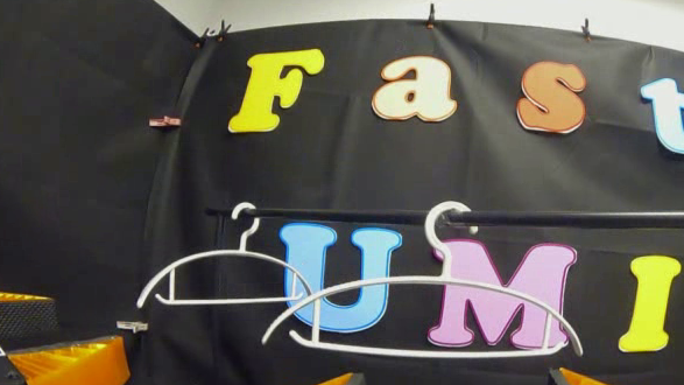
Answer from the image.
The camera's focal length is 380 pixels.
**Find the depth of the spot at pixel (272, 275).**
99.9 cm

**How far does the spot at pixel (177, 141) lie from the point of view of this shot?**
109.5 cm

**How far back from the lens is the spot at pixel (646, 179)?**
75.3 cm

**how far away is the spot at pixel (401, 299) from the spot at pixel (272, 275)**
37.1 cm

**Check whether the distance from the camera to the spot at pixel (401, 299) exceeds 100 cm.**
No

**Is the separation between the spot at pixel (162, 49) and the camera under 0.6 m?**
No

